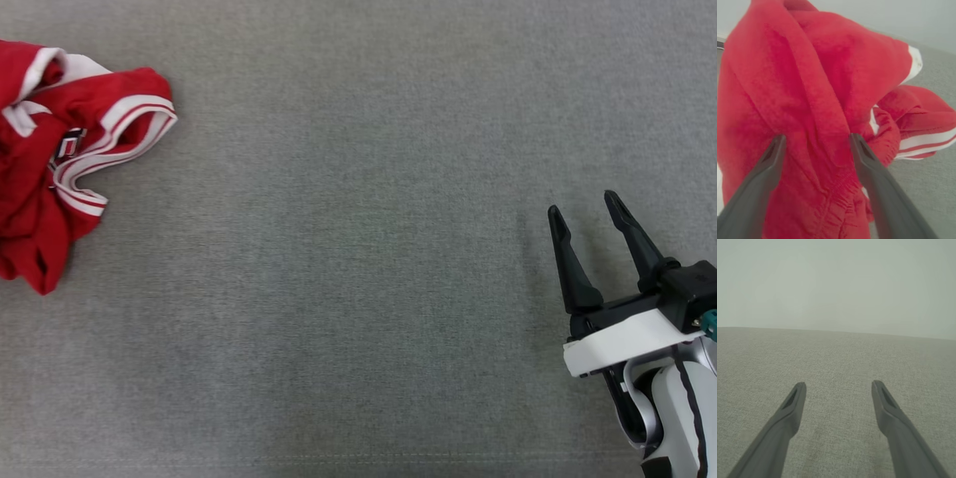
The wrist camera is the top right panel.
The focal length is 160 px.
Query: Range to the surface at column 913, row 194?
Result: 7.3 inches
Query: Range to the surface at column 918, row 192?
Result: 7.4 inches
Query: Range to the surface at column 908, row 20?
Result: 17.1 inches
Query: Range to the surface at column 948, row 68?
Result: 12.4 inches
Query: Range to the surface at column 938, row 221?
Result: 7.1 inches
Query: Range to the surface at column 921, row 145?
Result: 5.9 inches
